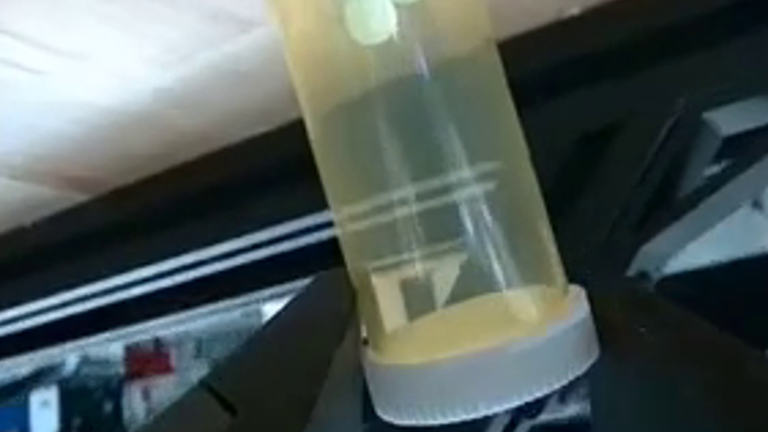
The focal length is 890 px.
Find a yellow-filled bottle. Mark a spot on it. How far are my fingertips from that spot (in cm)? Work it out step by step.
Where the fingertips would meet: at (494, 320), depth ≈ 10.9 cm
Yellow-filled bottle: at (479, 334), depth ≈ 9.6 cm
Ahead = object depth - fingertip depth = 9.6 - 10.9 = -1.3 cm
Right of the fingertips ≈ -0.3 cm
Down from the fingertips ≈ -0.1 cm
Straight-line distance = √(ahead² + right² + down²) = √((-1.3)² + (-0.3)² + (-0.1)²) = 1.3 cm
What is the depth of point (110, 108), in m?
0.167
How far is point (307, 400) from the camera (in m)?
0.071
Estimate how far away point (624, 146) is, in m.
0.151
